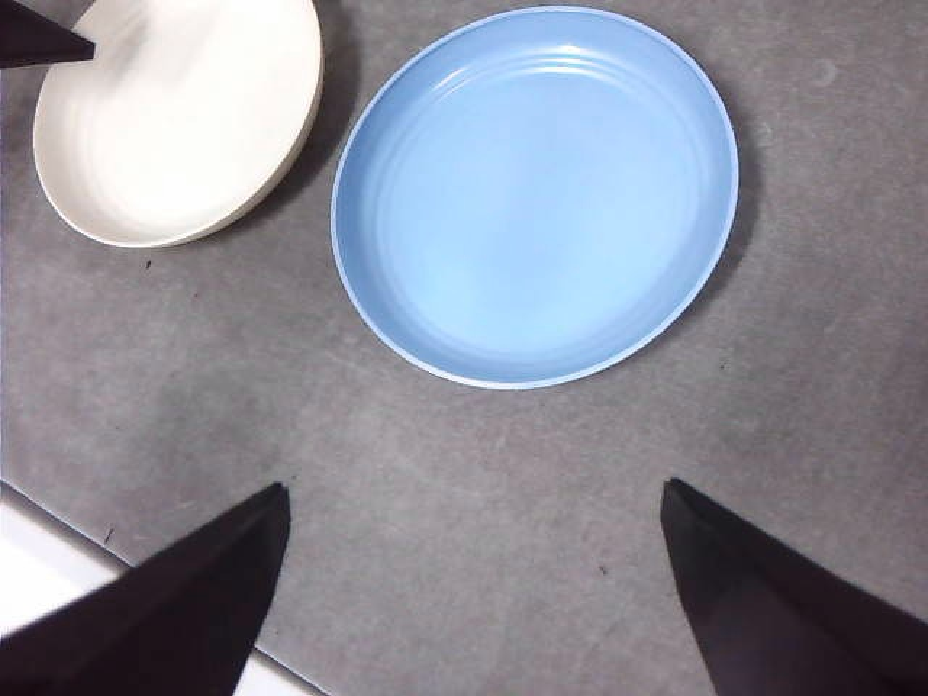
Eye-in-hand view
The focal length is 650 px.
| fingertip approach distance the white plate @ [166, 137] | 13 inches |
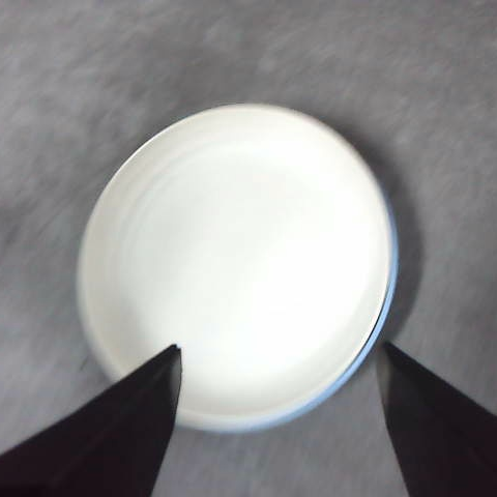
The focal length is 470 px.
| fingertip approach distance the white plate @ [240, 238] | 8 inches |
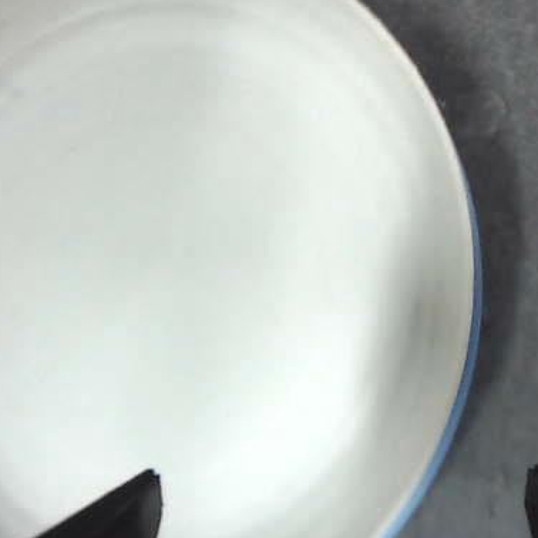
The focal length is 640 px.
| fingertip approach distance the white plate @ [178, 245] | 4 inches |
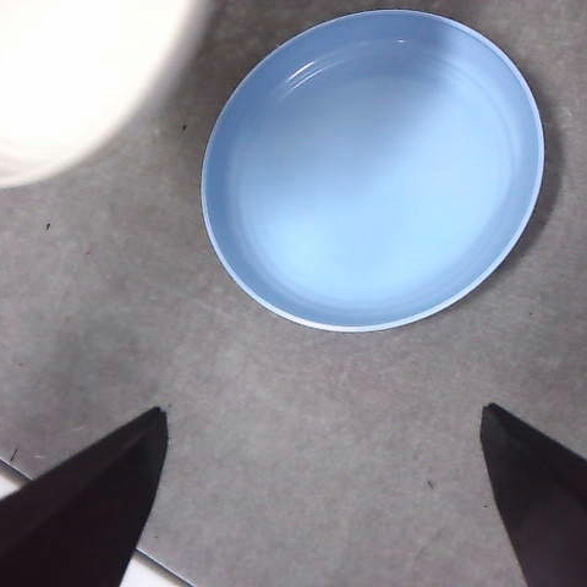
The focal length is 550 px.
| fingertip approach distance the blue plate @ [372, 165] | 10 inches |
